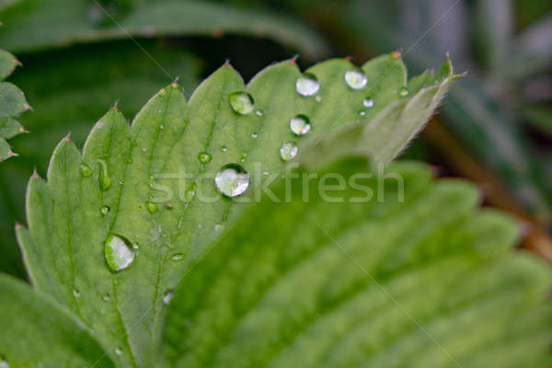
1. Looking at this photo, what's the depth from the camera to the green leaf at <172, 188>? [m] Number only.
0.086
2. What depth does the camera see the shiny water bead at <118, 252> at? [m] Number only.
0.085
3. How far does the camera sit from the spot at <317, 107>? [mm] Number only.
91
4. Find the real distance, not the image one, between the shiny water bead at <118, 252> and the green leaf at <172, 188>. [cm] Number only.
1.0
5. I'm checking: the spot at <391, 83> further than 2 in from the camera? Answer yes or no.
Yes
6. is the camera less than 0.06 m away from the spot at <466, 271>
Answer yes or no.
No
